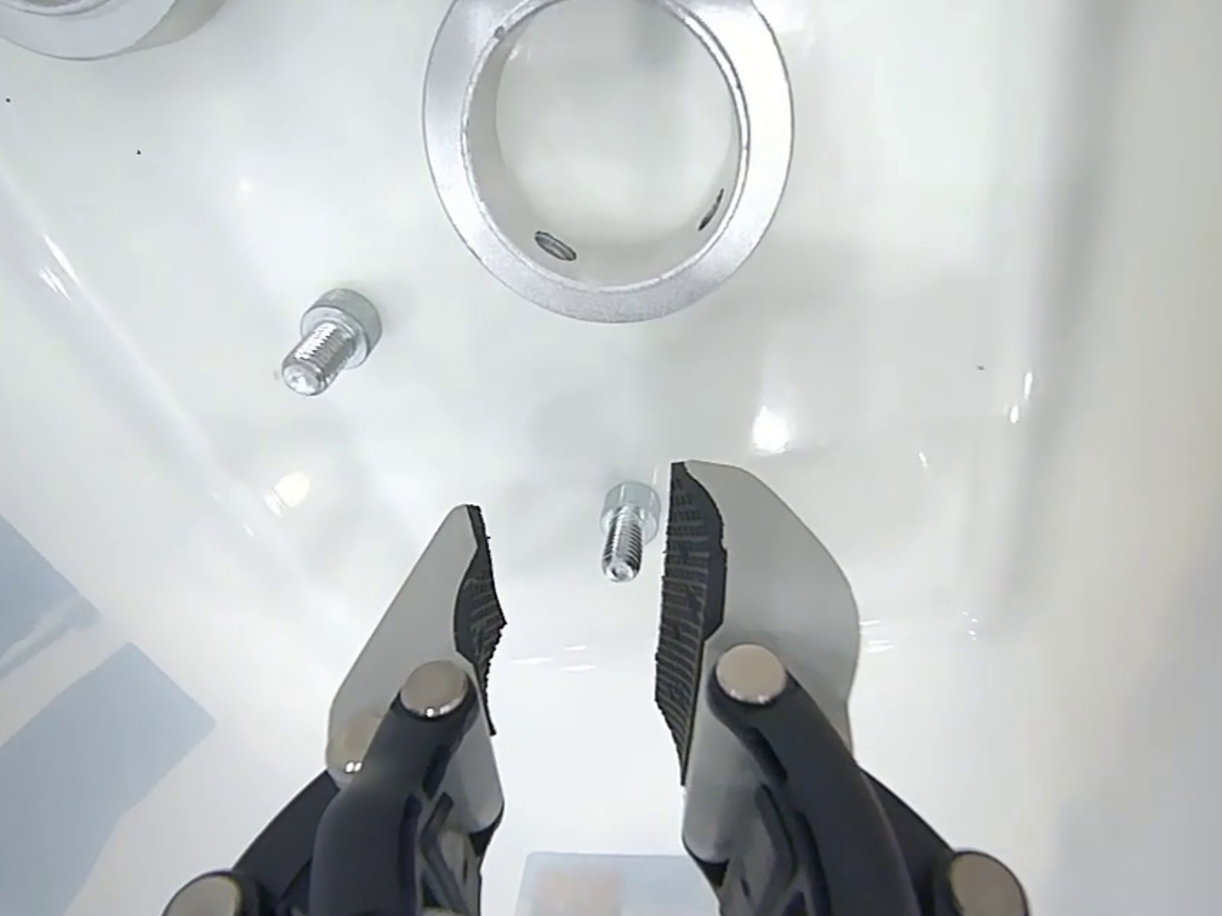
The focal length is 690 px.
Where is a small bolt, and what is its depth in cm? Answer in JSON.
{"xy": [626, 532], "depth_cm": 14.3}
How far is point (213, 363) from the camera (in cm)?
13.7
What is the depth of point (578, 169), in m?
0.105
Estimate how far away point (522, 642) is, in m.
0.187
